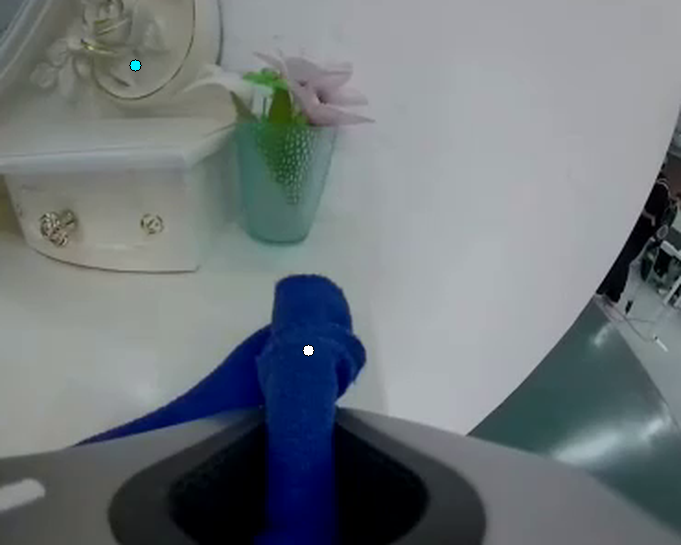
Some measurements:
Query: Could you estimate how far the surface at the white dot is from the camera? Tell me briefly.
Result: About 9.2 cm from the camera.
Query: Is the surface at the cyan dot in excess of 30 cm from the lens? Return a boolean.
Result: false
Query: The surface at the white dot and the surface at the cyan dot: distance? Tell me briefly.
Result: About 27.2 cm apart.
